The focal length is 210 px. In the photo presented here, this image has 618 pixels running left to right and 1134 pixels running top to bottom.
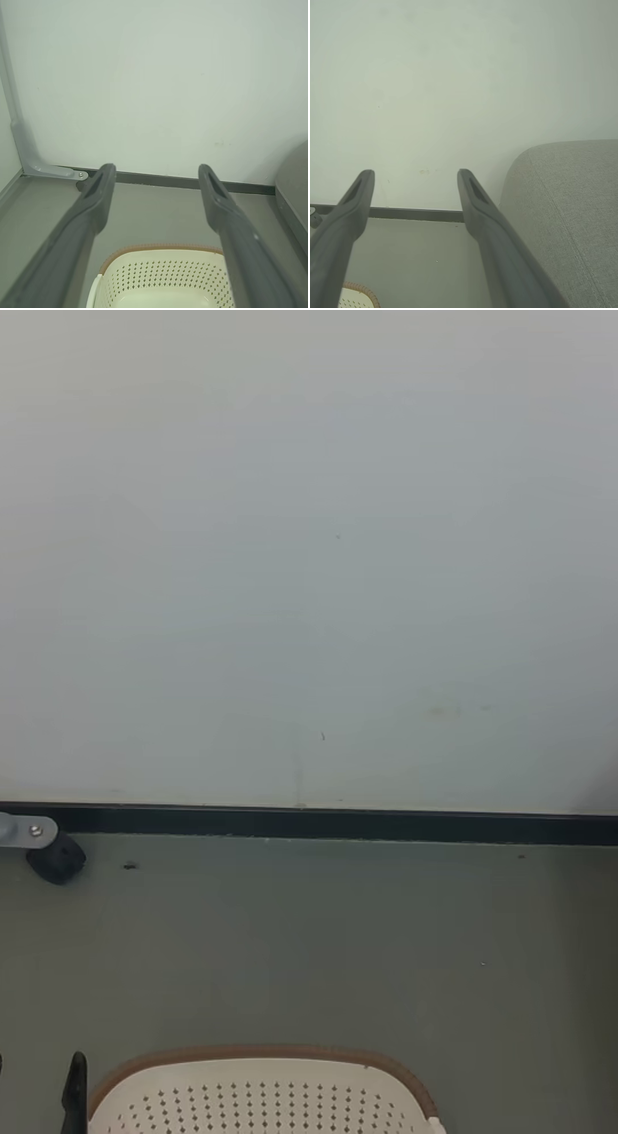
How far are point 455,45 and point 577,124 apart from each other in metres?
0.359

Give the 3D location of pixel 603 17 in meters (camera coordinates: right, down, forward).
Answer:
(0.279, -0.275, 0.475)

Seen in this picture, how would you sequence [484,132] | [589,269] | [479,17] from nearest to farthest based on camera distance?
[589,269]
[479,17]
[484,132]

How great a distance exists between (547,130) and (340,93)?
568 millimetres

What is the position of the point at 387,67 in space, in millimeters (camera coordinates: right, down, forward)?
(-194, -221, 517)

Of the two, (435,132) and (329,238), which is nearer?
(329,238)

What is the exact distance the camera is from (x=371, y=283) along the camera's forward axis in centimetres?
51.5

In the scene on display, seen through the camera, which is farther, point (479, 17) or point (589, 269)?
point (479, 17)

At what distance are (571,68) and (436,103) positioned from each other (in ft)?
1.040

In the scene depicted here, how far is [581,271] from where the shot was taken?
24.9 cm

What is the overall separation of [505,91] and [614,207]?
342 mm

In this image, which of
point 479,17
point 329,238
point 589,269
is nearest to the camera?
point 329,238

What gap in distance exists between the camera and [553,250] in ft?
0.963

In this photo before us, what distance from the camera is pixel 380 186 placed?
26.91 inches

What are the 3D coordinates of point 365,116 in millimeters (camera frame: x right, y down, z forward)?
(-286, -112, 573)

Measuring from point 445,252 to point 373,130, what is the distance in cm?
43.6

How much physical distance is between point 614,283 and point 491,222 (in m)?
0.235

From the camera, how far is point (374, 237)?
0.656 m

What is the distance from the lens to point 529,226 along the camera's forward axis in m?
0.370

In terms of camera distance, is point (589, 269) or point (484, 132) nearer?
point (589, 269)

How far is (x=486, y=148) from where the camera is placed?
611mm

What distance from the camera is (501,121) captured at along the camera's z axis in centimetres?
57.6

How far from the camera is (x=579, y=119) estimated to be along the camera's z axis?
0.572m
